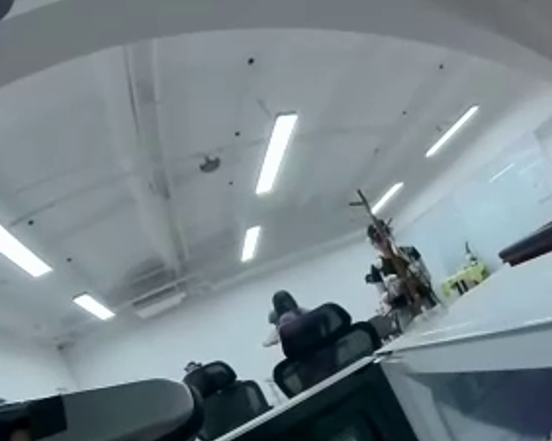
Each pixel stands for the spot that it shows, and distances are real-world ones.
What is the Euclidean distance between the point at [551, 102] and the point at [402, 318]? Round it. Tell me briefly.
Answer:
Close to 15 ft.
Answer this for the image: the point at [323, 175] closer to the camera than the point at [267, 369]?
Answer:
nope
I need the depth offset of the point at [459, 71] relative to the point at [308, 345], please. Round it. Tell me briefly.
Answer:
8 ft farther.
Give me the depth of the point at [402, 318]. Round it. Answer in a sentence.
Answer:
That's 6 ft.
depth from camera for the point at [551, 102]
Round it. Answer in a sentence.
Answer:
Its depth is about 11 ft.
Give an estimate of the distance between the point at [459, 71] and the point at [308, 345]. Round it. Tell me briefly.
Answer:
Somewhere around 14 ft.
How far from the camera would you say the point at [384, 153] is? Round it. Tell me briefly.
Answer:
16 ft.
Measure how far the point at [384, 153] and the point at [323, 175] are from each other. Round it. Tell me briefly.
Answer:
About 4 ft, straight-line.
